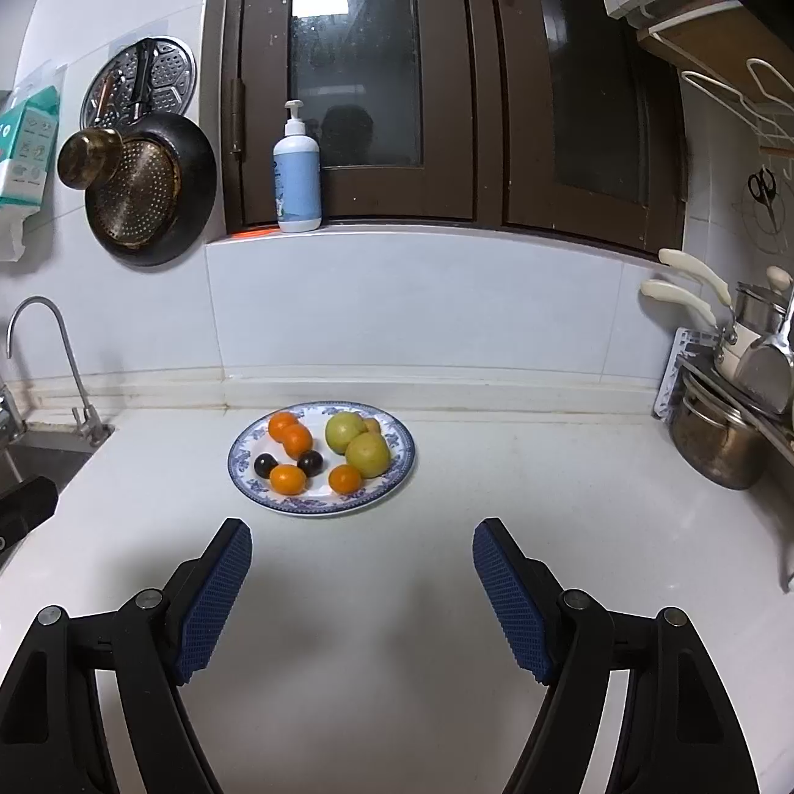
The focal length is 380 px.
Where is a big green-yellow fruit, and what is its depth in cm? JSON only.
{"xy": [368, 453], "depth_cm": 39.0}
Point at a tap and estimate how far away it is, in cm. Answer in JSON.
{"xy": [90, 428], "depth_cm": 47.9}
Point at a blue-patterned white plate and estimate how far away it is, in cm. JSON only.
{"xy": [317, 500], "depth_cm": 37.1}
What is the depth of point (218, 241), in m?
0.444
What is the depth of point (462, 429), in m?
0.495
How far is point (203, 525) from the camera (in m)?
0.349
